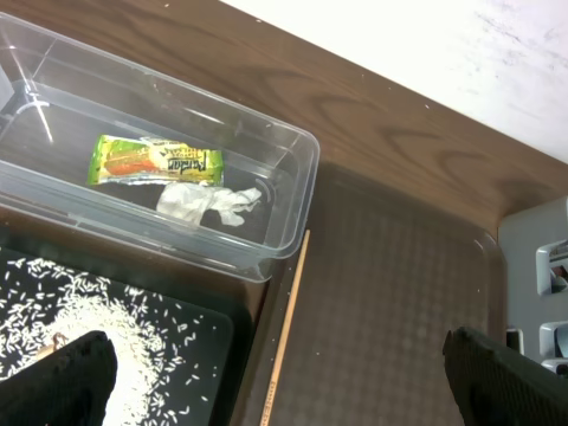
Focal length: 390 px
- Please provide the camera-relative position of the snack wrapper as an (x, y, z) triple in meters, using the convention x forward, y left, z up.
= (0.409, 0.136, 0.057)
